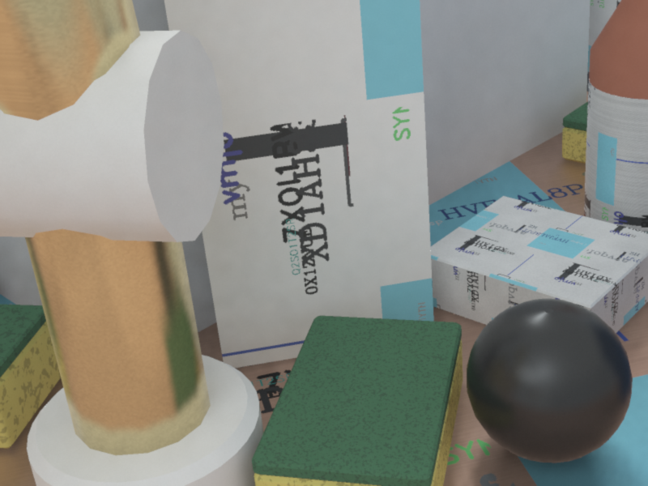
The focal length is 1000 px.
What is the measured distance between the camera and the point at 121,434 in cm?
34.5

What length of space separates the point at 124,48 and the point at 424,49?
0.277 meters

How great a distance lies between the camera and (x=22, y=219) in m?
0.305

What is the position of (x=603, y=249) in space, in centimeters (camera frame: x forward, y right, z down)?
(46.1, 12.9, 0.3)

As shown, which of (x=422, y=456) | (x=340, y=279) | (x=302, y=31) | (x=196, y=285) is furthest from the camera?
(x=196, y=285)

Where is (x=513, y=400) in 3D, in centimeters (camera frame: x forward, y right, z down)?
(34.9, 6.6, 5.5)

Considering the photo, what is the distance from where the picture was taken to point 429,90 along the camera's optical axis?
1.814ft

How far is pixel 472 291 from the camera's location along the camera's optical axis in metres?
0.461

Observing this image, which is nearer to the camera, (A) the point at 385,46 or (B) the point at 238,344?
(A) the point at 385,46

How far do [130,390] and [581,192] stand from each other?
1.094 ft

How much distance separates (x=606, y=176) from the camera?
492 millimetres

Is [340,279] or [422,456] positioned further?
[340,279]

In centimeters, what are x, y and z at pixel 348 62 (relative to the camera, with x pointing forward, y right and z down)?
(39.5, 1.0, -7.1)

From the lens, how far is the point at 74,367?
0.337m

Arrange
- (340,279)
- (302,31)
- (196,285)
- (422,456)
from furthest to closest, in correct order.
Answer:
(196,285)
(340,279)
(302,31)
(422,456)

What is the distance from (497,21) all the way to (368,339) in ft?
0.828

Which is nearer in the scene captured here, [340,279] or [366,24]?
[366,24]

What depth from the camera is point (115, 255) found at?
0.314 metres

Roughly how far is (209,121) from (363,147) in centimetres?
9.9

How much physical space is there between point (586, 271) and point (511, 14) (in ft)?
0.667

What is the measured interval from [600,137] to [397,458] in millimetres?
220

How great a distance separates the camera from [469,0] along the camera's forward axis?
55.5cm

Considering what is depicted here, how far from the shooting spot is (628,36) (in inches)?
18.17
